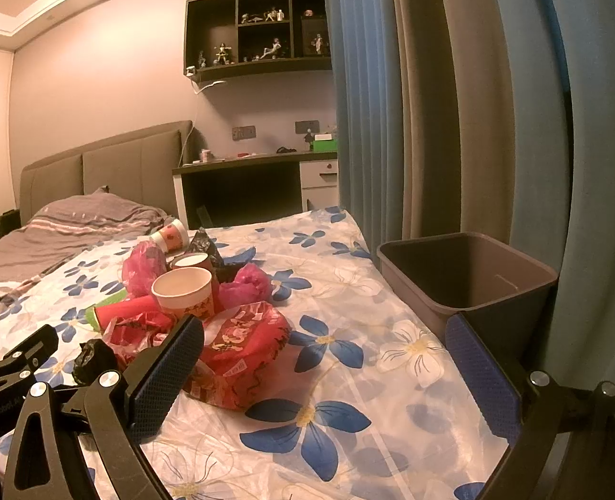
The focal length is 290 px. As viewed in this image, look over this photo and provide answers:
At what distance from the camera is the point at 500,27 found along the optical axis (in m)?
0.322

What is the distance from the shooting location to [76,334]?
0.340 meters

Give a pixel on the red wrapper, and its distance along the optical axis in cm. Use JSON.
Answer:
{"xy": [243, 348], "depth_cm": 24.5}

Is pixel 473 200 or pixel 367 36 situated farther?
pixel 367 36

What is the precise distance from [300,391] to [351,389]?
49 millimetres

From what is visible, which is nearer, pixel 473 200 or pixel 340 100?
pixel 473 200

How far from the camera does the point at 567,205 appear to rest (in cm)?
29.9

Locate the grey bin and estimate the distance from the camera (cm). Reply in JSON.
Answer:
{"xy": [467, 277], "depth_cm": 54.5}

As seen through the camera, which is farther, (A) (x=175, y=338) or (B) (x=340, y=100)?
(B) (x=340, y=100)

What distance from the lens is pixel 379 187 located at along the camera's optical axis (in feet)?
2.925

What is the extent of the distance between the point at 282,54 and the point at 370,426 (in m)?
2.096

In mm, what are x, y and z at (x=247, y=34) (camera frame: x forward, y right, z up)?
(1602, -437, 1467)

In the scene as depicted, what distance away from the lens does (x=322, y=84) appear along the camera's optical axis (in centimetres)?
195.9

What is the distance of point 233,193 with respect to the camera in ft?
6.125

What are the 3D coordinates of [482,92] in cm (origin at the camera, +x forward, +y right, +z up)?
(41.4, 31.8, 28.5)

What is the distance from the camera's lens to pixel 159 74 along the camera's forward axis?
1.778 meters

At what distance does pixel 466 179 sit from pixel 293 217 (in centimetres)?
48.3

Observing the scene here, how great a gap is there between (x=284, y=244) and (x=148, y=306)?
383 mm

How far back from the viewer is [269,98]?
1969 mm
